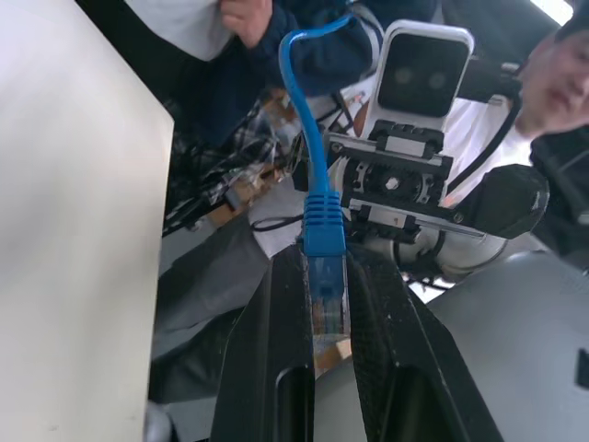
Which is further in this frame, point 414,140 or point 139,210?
point 139,210

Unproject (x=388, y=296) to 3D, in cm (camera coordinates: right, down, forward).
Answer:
(1.8, 1.5, 7.1)

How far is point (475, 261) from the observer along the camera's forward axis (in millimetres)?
298

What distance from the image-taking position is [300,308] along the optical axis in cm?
6.8

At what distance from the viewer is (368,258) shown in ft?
0.279

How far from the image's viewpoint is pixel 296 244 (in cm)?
9.2

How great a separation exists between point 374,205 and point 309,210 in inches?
3.26

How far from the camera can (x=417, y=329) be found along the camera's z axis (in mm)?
65

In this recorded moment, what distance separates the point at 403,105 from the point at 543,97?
0.605m

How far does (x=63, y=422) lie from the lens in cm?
19.5

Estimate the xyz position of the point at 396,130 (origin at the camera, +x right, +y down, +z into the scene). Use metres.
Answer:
(0.049, -0.044, 0.174)

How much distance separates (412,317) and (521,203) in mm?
121

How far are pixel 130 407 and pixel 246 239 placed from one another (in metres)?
0.516

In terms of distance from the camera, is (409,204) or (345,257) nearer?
(345,257)

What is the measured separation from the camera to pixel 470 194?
0.174 meters

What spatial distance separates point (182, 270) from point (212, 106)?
36.9 cm

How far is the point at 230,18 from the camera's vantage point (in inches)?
21.58

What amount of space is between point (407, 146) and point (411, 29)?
55 mm

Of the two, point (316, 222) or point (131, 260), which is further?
point (131, 260)

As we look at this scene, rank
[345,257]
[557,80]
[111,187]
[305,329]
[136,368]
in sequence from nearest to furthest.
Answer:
[305,329] < [345,257] < [136,368] < [111,187] < [557,80]

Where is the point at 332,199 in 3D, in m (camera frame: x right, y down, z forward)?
(0.010, -0.006, 0.099)

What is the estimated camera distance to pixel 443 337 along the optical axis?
0.212 feet

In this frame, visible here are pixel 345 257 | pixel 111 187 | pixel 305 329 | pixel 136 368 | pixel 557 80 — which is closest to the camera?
pixel 305 329
